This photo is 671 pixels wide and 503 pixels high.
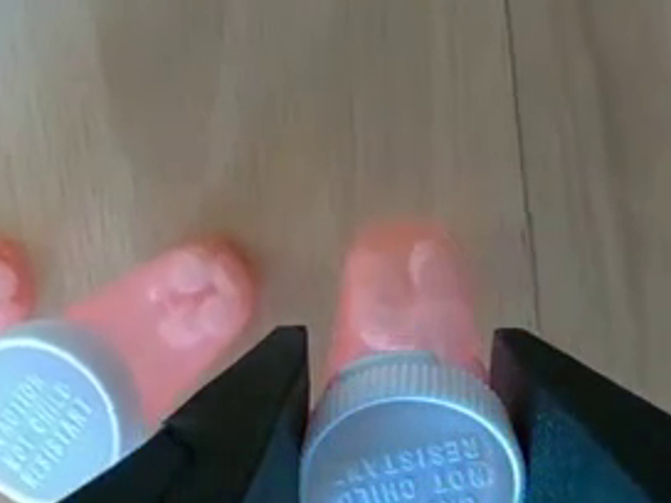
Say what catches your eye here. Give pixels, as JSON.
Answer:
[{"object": "pink medicine bottle", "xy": [405, 311]}]

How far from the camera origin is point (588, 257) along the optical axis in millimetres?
291

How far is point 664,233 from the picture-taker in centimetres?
28.2

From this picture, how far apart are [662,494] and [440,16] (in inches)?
9.47

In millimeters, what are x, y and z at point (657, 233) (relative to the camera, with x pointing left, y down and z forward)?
(-114, -7, 283)

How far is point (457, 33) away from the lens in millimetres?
282

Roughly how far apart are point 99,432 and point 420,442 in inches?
2.03

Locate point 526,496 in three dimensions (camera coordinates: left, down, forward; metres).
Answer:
(-0.021, 0.027, 0.090)

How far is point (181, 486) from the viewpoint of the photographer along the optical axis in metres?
0.064

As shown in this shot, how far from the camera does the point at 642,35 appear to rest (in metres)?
0.267

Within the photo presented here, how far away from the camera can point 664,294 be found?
0.287m

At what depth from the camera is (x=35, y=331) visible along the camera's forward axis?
0.113 metres

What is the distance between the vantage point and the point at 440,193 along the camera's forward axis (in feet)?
0.977

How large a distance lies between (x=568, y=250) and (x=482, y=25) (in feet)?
0.285

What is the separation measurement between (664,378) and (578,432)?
0.241 metres
